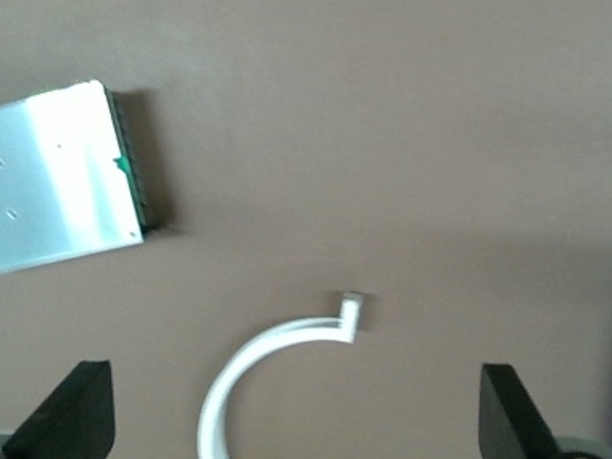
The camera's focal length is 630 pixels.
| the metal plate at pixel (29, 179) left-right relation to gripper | left |
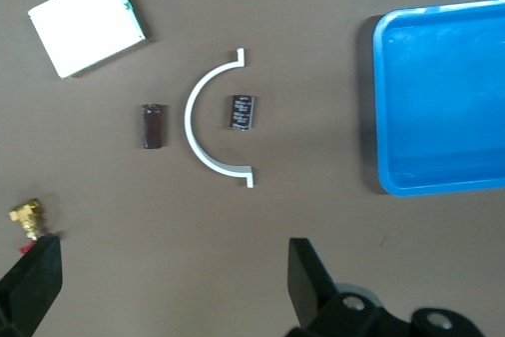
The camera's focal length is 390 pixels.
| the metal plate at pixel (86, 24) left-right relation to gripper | left |
